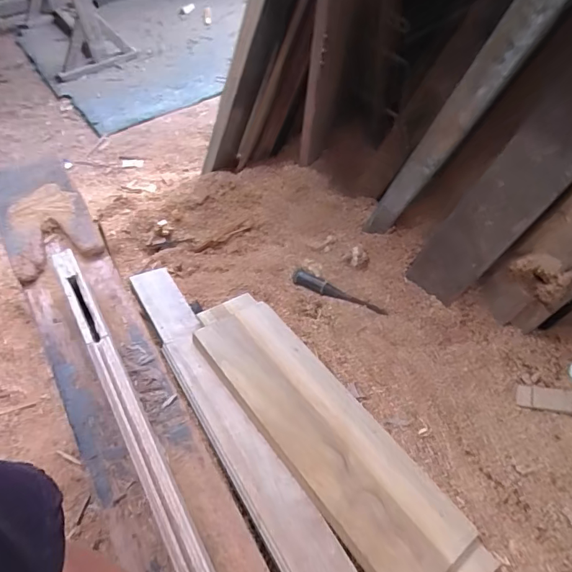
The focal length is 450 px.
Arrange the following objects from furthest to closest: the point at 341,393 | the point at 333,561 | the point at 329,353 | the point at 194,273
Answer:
the point at 194,273 > the point at 329,353 > the point at 341,393 > the point at 333,561

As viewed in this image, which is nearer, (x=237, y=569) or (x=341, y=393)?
(x=237, y=569)

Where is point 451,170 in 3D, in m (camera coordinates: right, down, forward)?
(0.368, -0.255, 0.993)

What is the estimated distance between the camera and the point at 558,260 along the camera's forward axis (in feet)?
2.691

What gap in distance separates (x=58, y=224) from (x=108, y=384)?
488 millimetres

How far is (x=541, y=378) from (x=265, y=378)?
0.556 m

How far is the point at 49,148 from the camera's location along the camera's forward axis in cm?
235.2

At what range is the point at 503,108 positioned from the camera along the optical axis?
0.862 m

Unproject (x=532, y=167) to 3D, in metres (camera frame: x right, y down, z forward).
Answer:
(0.440, -0.212, 0.800)

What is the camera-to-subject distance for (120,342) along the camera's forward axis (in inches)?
33.80

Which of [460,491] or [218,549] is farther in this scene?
[460,491]

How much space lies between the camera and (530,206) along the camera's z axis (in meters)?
0.830

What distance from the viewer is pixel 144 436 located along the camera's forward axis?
0.647 meters

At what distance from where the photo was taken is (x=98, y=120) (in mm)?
2473

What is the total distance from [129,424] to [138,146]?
6.314ft

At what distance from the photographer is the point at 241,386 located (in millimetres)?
879

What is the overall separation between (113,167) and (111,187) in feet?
0.542

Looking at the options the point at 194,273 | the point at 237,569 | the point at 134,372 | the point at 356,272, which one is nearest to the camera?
the point at 237,569

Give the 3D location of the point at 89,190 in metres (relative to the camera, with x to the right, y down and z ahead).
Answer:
(-0.925, -0.449, 2.109)

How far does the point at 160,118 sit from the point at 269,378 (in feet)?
6.592

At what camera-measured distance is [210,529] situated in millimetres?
671

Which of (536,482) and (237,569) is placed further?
(536,482)

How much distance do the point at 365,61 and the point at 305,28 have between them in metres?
0.168
